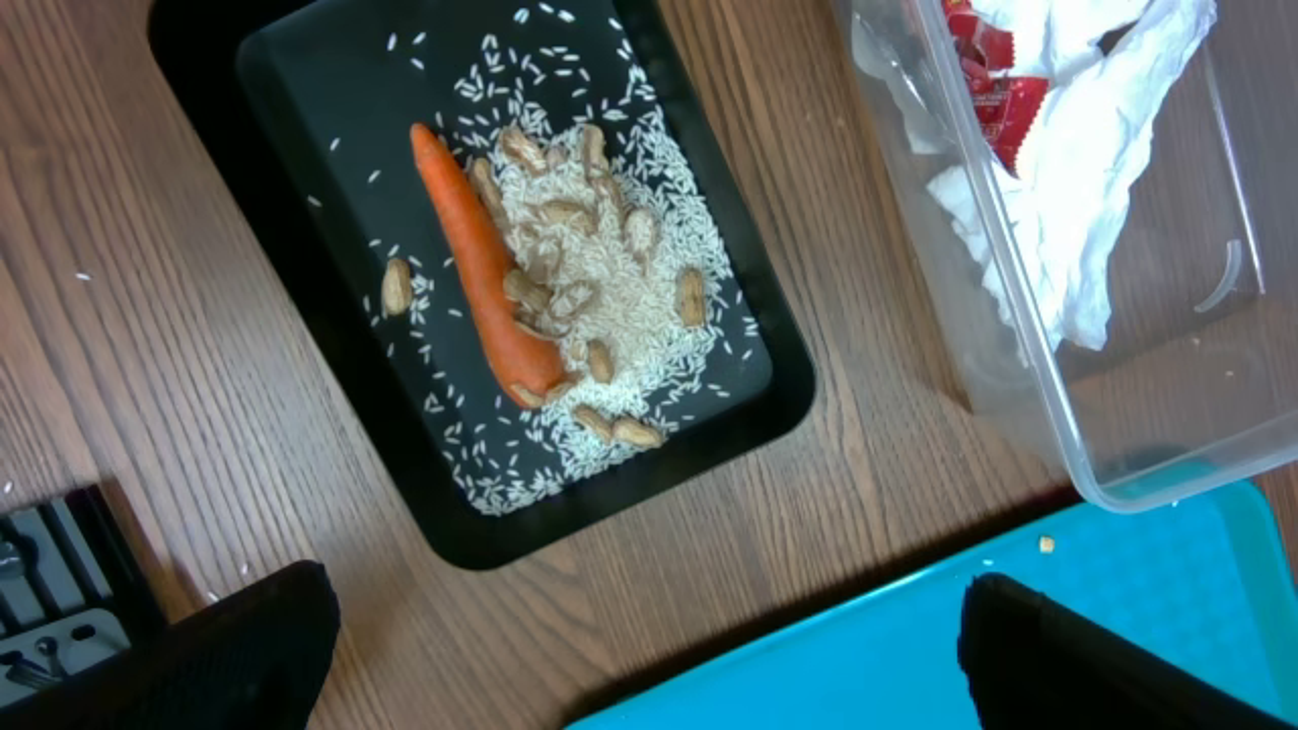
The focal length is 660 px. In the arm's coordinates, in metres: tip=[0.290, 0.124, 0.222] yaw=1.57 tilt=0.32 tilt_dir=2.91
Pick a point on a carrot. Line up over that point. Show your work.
Carrot: pixel (524, 361)
Where the gripper would land: (615, 369)
Error right in the image ≈ -0.042 m
Error up in the image ≈ 0.005 m
Image right, in the arm's axes = (cos(yaw), sin(yaw)) = (cos(1.57), sin(1.57)) = (0.001, 1.000)
Image up, in the arm's axes = (-sin(yaw), cos(yaw)) = (-1.000, 0.001)
Move = error right × image right + error up × image up = -0.042 × (0.001, 1.000) + 0.005 × (-1.000, 0.001) = (-0.005, -0.042) m
Target = tip + move = (0.290, 0.124) + (-0.005, -0.042) = (0.285, 0.082) m
Length of the move = √((-0.005)² + (-0.042)²) = 0.042 m
Lined up already (within 0.02 m)? 0.042 ≥ 0.02, so no
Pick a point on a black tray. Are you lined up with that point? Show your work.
Black tray: pixel (205, 47)
Where the gripper would land: (615, 369)
Error right in the image ≈ -0.182 m
Error up in the image ≈ 0.144 m
Image right, in the arm's axes = (cos(yaw), sin(yaw)) = (cos(1.57), sin(1.57)) = (0.001, 1.000)
Image up, in the arm's axes = (-sin(yaw), cos(yaw)) = (-1.000, 0.001)
Move = error right × image right + error up × image up = -0.182 × (0.001, 1.000) + 0.144 × (-1.000, 0.001) = (-0.144, -0.182) m
Target = tip + move = (0.290, 0.124) + (-0.144, -0.182) = (0.146, -0.058) m
Length of the move = √((-0.144)² + (-0.182)²) = 0.232 m
Lined up (within 0.02 m)? 0.232 ≥ 0.02, so no
